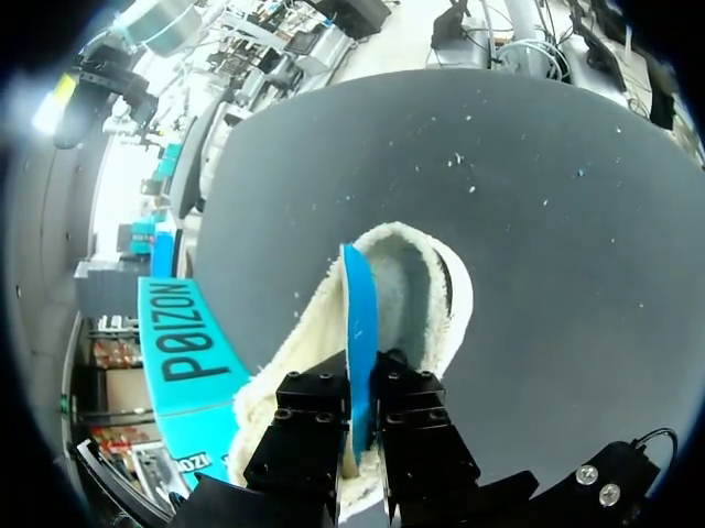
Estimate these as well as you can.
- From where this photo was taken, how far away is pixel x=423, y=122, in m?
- 0.151m.
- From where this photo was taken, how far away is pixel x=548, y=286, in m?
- 0.101m.
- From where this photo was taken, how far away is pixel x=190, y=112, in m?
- 2.393m.
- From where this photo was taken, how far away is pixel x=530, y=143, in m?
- 0.104m.
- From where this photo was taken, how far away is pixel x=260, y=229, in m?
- 0.275m.
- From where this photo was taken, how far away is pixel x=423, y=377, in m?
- 0.085m.
